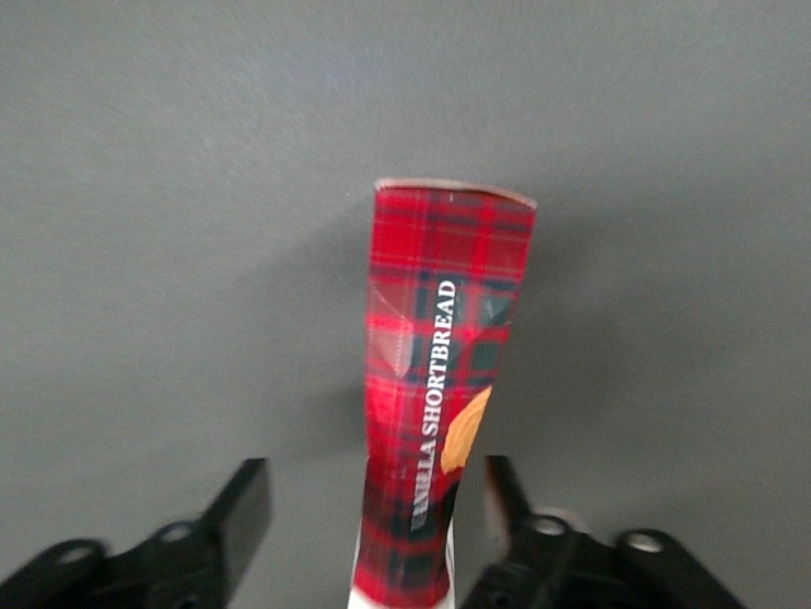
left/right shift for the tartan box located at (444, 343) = 2.1 cm to the right
